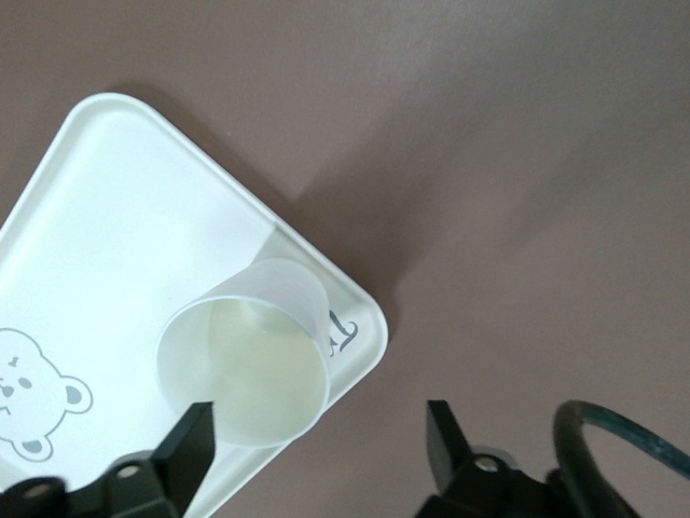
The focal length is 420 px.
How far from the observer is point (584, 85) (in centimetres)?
20.8

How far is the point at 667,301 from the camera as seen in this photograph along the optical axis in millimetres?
240

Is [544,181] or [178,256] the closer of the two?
[544,181]

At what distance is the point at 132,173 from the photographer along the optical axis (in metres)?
0.235

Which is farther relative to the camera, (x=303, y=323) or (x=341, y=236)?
(x=341, y=236)

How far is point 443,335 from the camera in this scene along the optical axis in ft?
0.845

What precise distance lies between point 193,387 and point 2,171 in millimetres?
182

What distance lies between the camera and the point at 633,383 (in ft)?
0.848

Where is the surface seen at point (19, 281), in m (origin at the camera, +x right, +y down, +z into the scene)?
(-0.209, 0.013, 0.263)

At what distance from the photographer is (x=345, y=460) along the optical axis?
0.295 m

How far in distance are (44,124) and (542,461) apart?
1.230ft

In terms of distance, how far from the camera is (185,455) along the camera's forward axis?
0.411ft

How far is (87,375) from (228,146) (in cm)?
18.9

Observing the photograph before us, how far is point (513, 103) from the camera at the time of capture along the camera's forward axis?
21.3cm

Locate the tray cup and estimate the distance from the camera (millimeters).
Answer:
[246, 362], 224 millimeters

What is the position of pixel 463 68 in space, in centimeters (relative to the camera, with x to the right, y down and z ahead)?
(5.8, -9.7, 21.0)

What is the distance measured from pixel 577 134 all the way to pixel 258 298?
0.596ft
